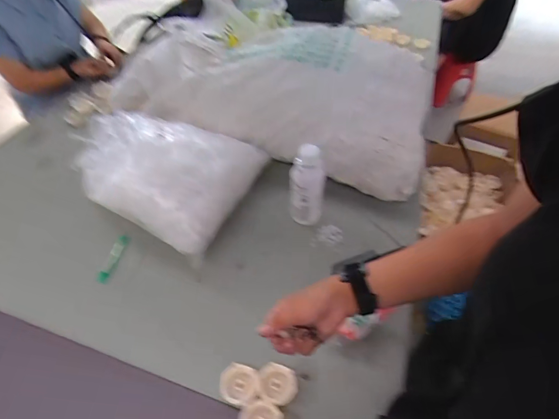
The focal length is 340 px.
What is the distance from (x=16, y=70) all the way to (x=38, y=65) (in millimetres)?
66

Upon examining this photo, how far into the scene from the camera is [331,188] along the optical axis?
0.86m

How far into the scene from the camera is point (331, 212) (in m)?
0.80

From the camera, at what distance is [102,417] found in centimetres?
69.9

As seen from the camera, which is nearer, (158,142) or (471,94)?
(158,142)

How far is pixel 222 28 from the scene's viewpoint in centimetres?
107.2

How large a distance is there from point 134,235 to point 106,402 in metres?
0.35

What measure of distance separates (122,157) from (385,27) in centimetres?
104.5

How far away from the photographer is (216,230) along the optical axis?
0.72 m

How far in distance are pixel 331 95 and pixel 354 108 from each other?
0.07 m

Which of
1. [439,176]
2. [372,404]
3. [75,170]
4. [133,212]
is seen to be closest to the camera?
[372,404]

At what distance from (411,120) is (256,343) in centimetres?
66.4

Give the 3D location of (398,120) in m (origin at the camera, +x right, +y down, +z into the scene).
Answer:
(0.293, -0.220, 0.847)

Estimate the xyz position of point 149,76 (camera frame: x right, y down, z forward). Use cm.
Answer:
(-36.2, -37.1, 95.7)

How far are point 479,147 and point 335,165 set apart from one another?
0.84 m

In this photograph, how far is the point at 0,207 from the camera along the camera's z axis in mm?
816

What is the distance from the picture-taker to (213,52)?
3.172 feet

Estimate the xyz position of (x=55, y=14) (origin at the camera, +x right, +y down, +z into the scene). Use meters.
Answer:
(-0.785, -0.684, 1.199)

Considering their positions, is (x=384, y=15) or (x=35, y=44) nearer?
(x=35, y=44)

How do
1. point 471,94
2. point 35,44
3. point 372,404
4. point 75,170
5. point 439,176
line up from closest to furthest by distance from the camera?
point 372,404 < point 75,170 < point 35,44 < point 439,176 < point 471,94

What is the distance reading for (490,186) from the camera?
138.8cm

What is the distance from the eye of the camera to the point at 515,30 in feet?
6.03

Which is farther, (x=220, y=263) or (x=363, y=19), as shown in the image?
(x=363, y=19)
